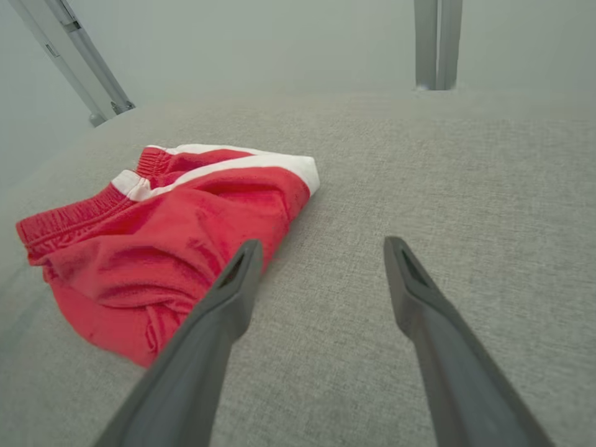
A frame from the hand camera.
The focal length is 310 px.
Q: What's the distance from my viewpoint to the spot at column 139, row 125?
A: Around 46.1 centimeters.
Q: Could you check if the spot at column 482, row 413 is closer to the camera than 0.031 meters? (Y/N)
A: N.
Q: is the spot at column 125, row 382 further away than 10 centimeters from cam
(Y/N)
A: Y.
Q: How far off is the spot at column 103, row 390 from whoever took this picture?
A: 17.8 centimeters, roughly.
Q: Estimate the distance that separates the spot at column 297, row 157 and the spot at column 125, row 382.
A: 17.2 centimeters or so.
